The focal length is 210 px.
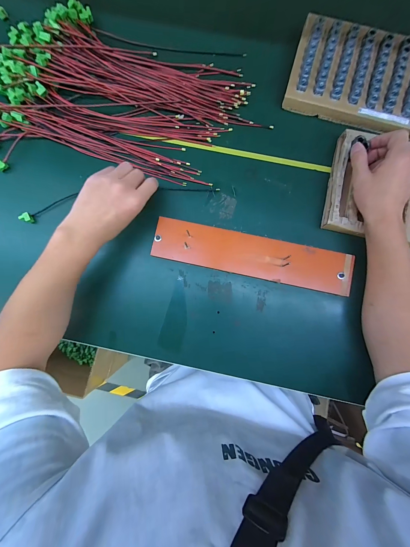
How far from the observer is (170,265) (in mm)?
376

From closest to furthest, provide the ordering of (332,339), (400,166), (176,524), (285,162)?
1. (176,524)
2. (400,166)
3. (332,339)
4. (285,162)

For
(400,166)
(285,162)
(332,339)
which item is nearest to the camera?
(400,166)

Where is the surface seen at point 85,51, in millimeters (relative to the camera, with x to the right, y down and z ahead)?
(-214, -398, 380)

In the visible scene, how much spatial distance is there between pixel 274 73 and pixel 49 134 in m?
0.437

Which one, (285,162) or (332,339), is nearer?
(332,339)

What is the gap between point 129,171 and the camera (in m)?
0.318

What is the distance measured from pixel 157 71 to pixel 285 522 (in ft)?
2.041

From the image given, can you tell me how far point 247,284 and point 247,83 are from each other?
384 millimetres

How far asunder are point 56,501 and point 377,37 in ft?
2.529

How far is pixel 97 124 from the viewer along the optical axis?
0.398 m

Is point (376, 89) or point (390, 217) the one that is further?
point (376, 89)

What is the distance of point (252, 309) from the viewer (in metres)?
0.369

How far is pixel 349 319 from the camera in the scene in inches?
14.08

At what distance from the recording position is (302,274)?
36.3 centimetres

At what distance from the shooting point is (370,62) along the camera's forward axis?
37.7 cm

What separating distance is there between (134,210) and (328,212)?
32.1 cm

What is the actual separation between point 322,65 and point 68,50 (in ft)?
1.495

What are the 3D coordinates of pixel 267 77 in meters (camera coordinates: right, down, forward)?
(0.119, -0.373, 0.404)

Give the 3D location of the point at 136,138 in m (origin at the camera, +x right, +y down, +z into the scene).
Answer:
(-0.129, -0.253, 0.399)

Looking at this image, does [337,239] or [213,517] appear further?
[337,239]

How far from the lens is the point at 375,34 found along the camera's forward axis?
1.270 feet

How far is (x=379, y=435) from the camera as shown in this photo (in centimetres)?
26.7
